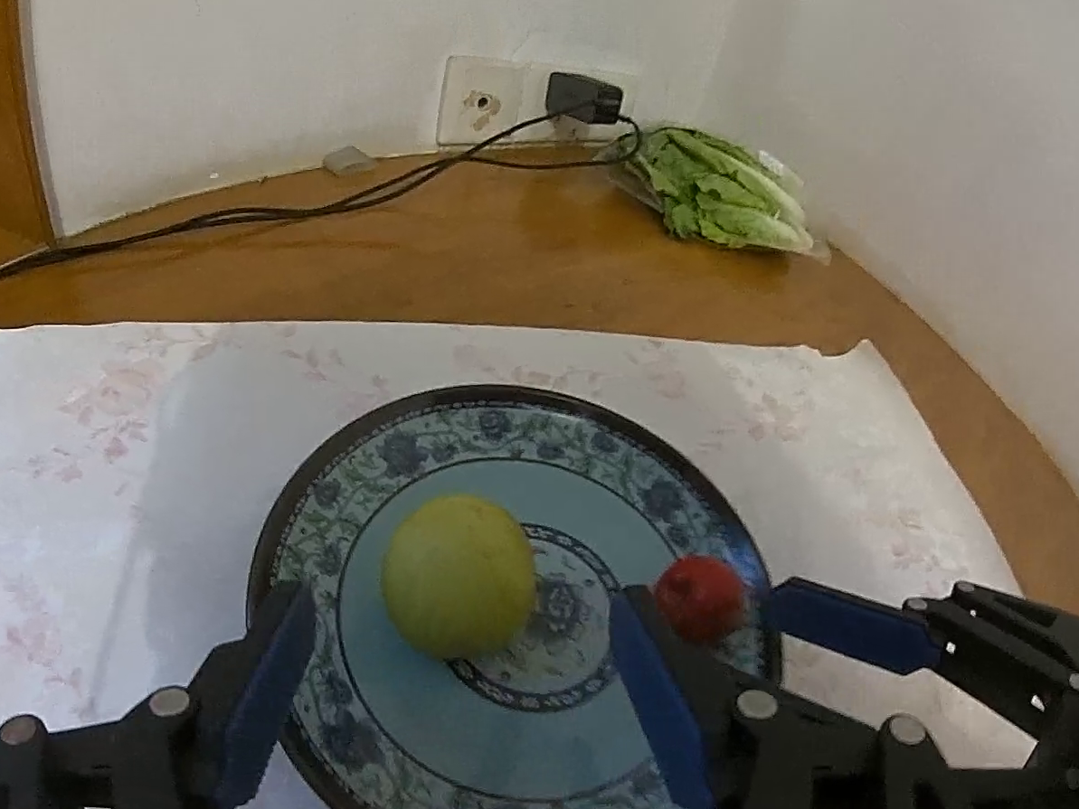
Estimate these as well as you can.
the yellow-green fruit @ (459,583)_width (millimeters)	41
